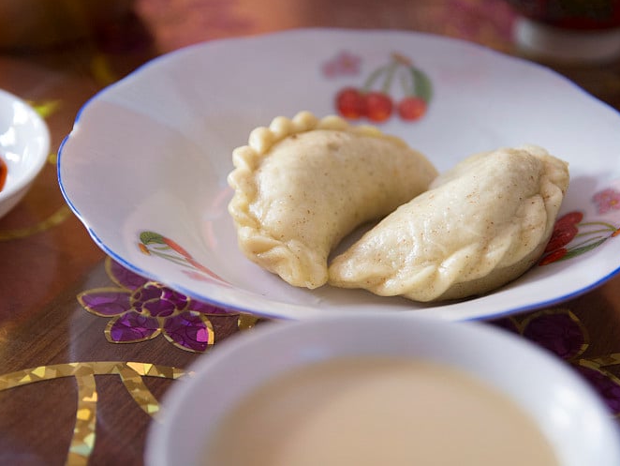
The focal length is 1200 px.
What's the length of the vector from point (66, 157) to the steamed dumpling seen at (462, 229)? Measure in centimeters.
They're about 14.5 cm apart.

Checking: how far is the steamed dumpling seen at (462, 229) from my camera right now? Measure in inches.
I'd estimate 16.4 in.

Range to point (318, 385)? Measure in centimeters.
It's 32.9 cm away.

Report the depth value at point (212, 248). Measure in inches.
Somewhere near 17.8 in.

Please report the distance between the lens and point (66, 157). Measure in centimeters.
Depth: 43.9 cm.

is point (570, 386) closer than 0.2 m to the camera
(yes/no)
no

